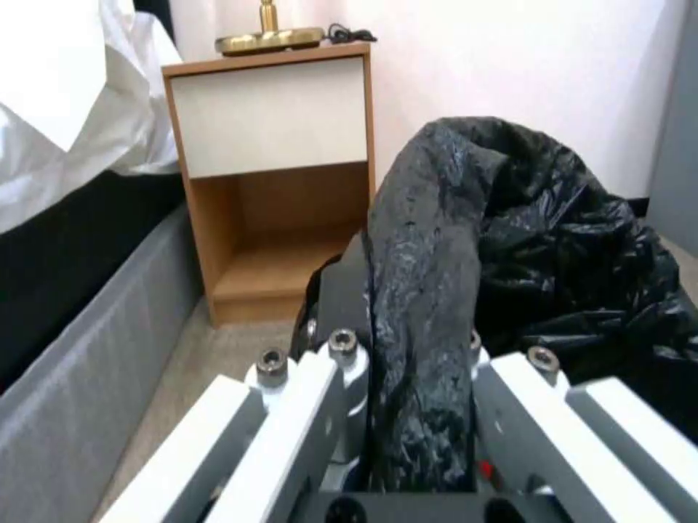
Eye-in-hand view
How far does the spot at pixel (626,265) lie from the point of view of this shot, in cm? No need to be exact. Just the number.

20

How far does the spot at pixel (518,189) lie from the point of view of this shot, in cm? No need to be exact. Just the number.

18

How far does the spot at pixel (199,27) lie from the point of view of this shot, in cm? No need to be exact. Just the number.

94

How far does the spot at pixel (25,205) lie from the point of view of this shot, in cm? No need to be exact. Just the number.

43

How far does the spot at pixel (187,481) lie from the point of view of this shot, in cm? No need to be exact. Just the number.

6

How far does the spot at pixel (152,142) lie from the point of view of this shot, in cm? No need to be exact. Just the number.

73

